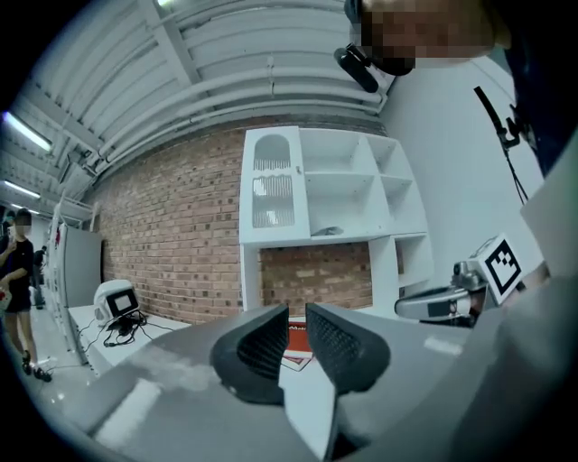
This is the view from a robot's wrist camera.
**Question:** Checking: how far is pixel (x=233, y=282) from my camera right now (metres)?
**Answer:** Around 0.814m.

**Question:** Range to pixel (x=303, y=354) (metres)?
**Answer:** Around 0.400m.

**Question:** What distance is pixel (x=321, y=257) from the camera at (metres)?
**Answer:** Around 0.849m.

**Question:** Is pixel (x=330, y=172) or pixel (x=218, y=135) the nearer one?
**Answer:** Pixel (x=330, y=172).

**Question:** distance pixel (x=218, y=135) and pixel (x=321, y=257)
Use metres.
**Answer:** Around 1.408m.

